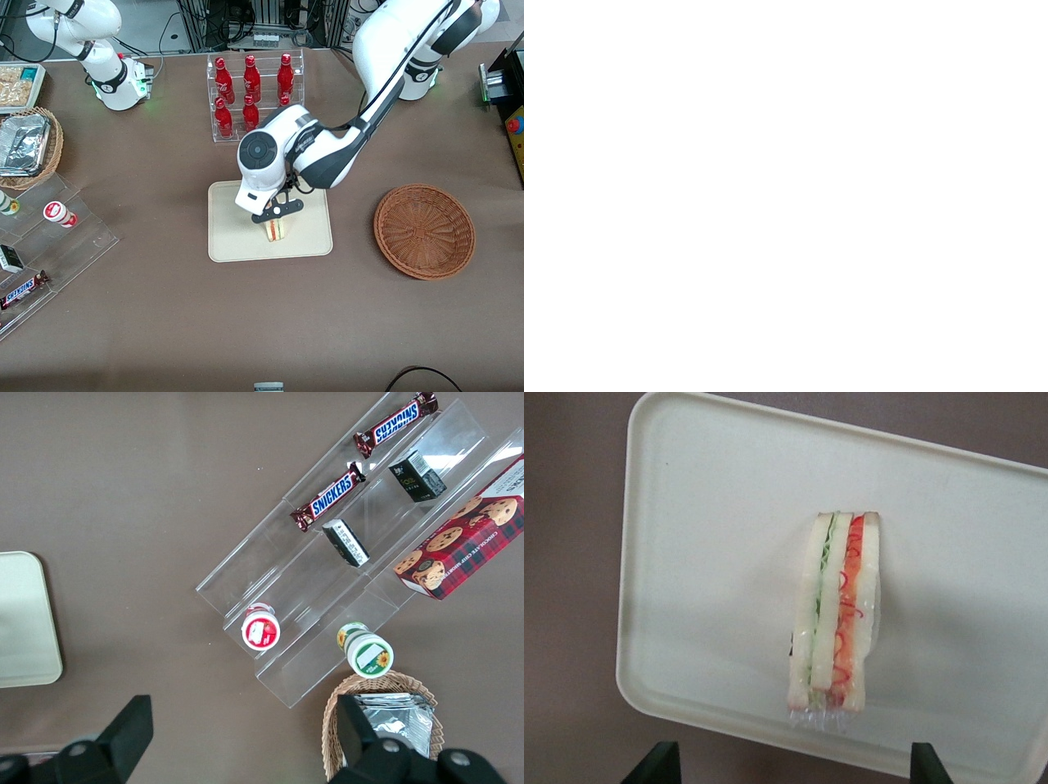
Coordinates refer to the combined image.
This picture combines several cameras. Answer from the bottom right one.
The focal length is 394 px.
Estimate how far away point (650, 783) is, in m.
0.123
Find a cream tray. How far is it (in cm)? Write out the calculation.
Location: (704, 526)
Edges: (828, 757), (900, 436)
Size in the image = √((900 − 828)² + (757 − 436)²) = 329 px
Actual size ≈ 27.2 cm
Distance from the camera = focal length × actual size / size in the image = 394 × 27.2 / 329 = 32.6 cm
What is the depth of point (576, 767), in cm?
39.4
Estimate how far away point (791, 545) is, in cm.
30.6
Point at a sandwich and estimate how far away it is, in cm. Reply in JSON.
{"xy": [835, 617], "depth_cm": 23.8}
